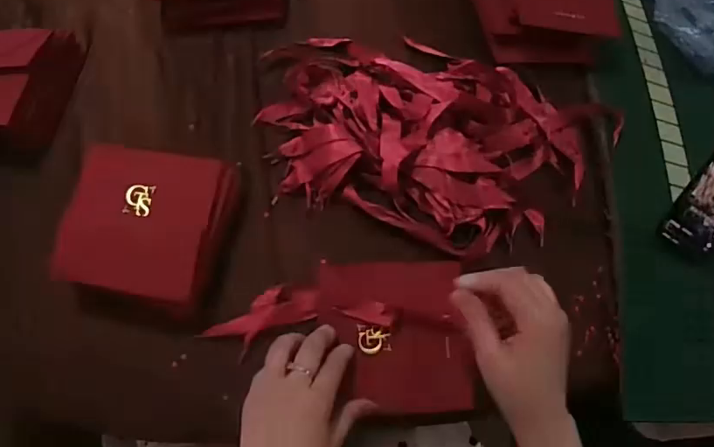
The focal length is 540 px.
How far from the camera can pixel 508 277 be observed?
393mm

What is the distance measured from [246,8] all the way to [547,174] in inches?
15.98

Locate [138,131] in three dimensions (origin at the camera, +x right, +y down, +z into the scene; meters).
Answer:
(-0.241, -0.105, 0.559)

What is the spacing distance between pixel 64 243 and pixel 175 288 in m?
0.121

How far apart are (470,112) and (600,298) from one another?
9.26 inches

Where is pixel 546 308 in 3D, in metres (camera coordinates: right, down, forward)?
(0.143, 0.062, 0.381)

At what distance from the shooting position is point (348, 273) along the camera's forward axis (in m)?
0.501

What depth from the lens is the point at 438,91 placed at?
1.808 ft

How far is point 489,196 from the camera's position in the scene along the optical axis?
1.704 feet

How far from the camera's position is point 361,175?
1.736 ft

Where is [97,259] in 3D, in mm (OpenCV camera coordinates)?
(-240, 33, 457)

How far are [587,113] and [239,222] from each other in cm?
41.8

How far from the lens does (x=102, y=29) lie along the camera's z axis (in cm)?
60.5

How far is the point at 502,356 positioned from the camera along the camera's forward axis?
1.239 ft

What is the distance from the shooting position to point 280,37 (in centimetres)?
61.8

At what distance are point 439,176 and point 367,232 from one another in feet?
0.296

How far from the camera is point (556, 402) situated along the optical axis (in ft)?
1.220
